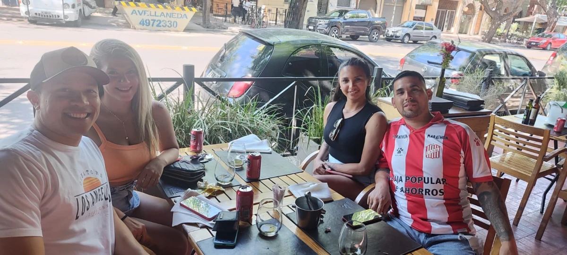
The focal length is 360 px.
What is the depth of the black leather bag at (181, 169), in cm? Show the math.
Edges: (164, 167), (205, 175)
Actual size ≈ 22.3 cm
Apparent size = √((205 − 164)² + (175 − 167)²) = 42 px
Depth = focal length × actual size / apparent size = 360 × 22.3 / 42 = 191.1 cm
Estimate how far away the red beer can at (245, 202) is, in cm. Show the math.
Edges: (245, 185), (243, 223)
Actual size ≈ 16.4 cm
Apparent size = √((245 − 243)² + (223 − 185)²) = 38 px
Depth = focal length × actual size / apparent size = 360 × 16.4 / 38 = 155.4 cm
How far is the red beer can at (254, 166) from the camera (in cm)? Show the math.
Edges: (254, 152), (252, 180)
Actual size ≈ 16.0 cm
Apparent size = √((254 − 252)² + (180 − 152)²) = 28 px
Depth = focal length × actual size / apparent size = 360 × 16.0 / 28 = 205.7 cm
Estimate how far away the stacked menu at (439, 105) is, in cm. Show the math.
Edges: (428, 102), (452, 107)
Actual size ≈ 22.0 cm
Apparent size = √((452 − 428)² + (107 − 102)²) = 25 px
Depth = focal length × actual size / apparent size = 360 × 22.0 / 25 = 316.8 cm
